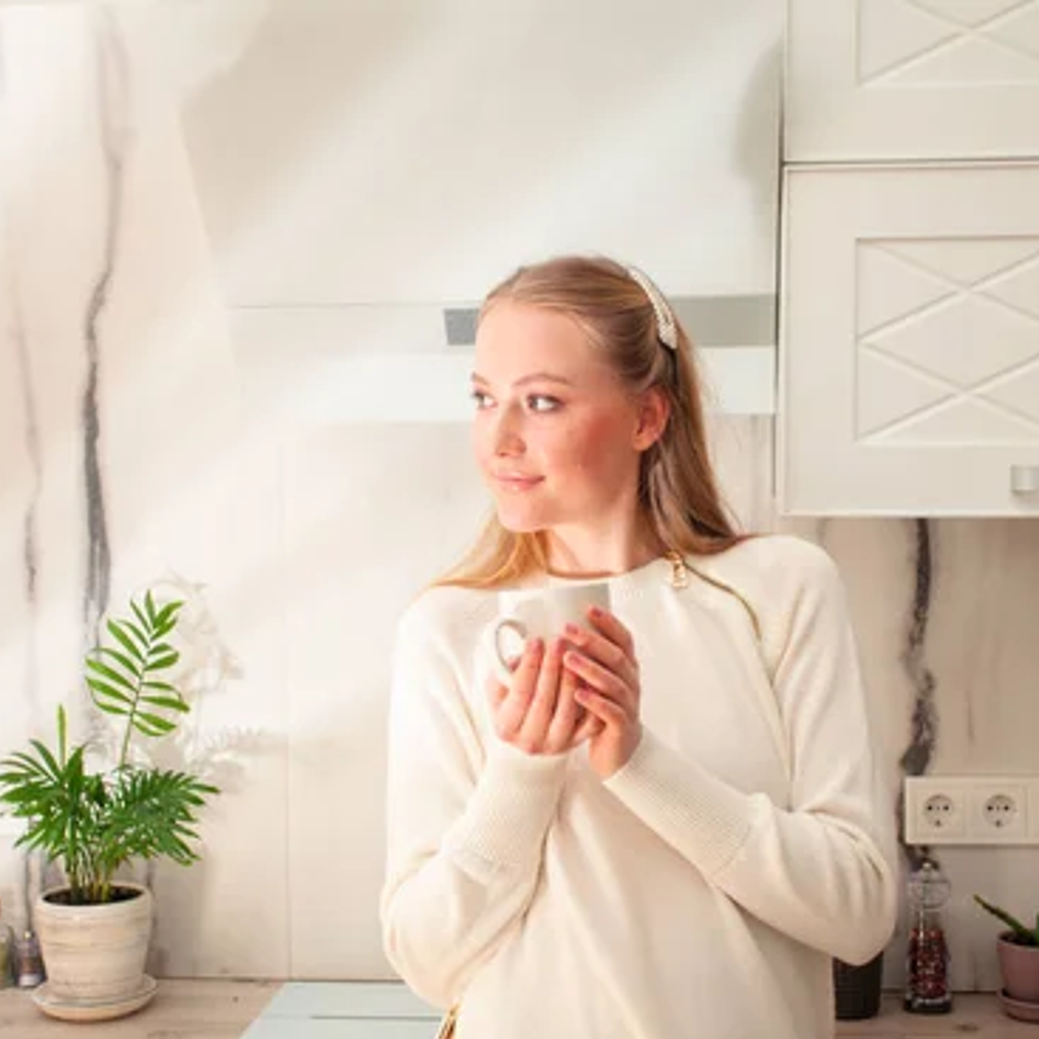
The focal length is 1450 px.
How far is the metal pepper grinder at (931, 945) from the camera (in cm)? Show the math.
Edges: (928, 857), (928, 1014)
Actual span ≈ 19.6 cm
Span in the image = 1014 - 857 = 157 px
Distance from the camera = focal length · actual span / span in the image = 1450 · 19.6 / 157 = 181.0 cm
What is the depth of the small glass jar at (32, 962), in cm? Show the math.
Edges: (28, 928), (31, 989)
Actual span ≈ 8.0 cm
Span in the image = √((31 - 28)² + (989 - 928)²) = 61 px
Distance from the camera = focal length · actual span / span in the image = 1450 · 8.0 / 61 = 190.2 cm
